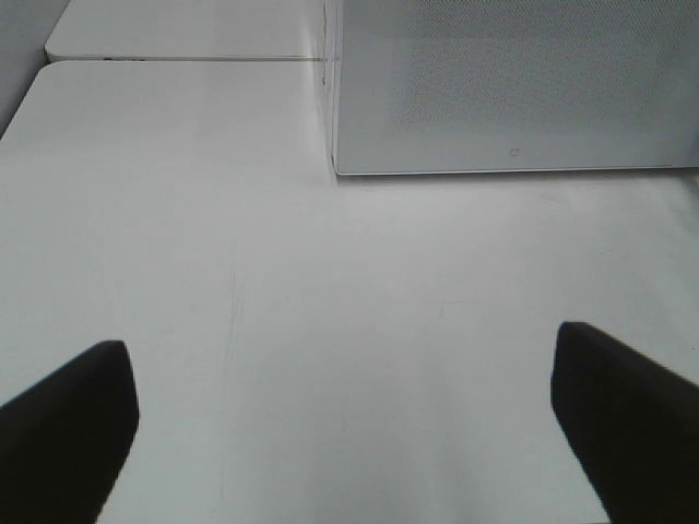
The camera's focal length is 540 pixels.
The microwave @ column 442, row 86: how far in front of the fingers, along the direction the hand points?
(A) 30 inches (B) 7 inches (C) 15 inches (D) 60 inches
C
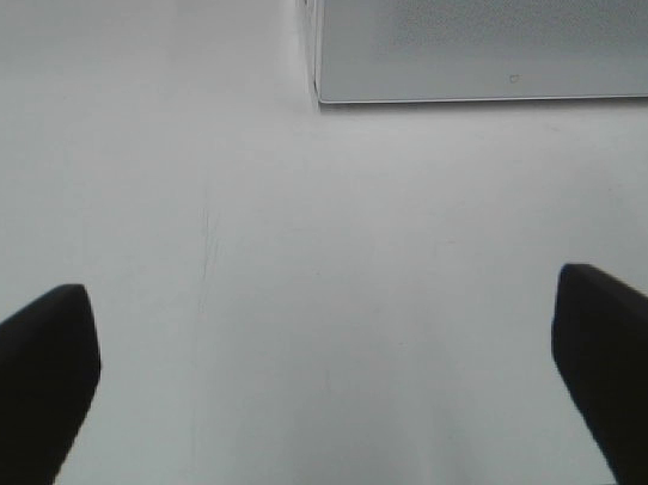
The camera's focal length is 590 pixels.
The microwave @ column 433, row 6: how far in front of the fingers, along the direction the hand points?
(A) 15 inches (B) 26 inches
A
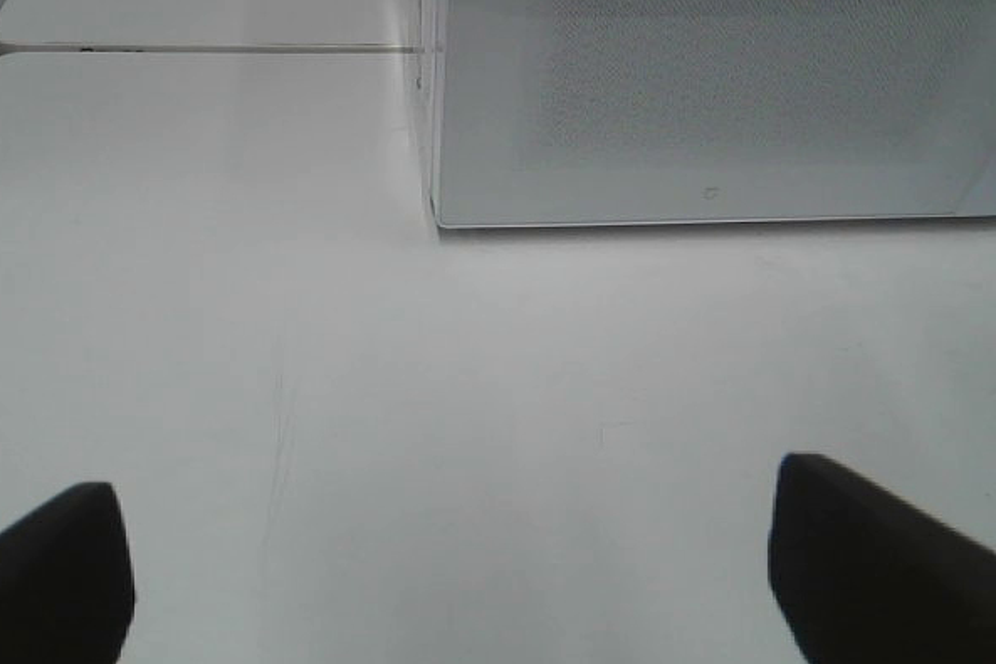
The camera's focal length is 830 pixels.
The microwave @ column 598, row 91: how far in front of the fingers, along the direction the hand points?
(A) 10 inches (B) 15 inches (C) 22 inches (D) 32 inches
B
